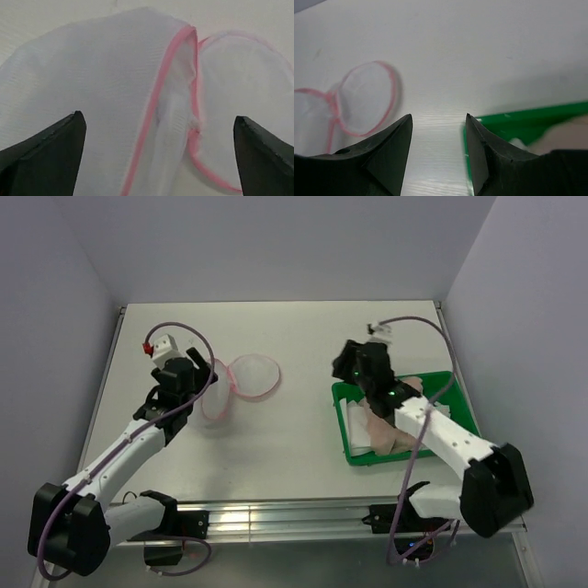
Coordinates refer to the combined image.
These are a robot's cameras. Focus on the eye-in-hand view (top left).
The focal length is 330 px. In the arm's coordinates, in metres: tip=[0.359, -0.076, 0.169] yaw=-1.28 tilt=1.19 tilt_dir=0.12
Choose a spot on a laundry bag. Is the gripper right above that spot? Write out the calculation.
Laundry bag: at (70, 97)
Spot straight below the gripper: (112, 139)
Offset right in the picture ~ -0.023 m
Offset up in the picture ~ 0.041 m
Picture right, in the arm's axes = (cos(yaw), sin(yaw)) = (cos(-1.28), sin(-1.28)) = (0.287, -0.958)
Picture up, in the arm's axes = (-sin(yaw), cos(yaw)) = (0.958, 0.287)
Move = offset right * picture right + offset up * picture up = -0.023 * (0.287, -0.958) + 0.041 * (0.958, 0.287) = (0.033, 0.034) m
Goal = tip + move = (0.359, -0.076) + (0.033, 0.034) = (0.392, -0.042) m
Distance to move = sqrt(0.033**2 + 0.034**2) = 0.047 m
Lined up (within 0.02 m)? 0.047 >= 0.02, so no
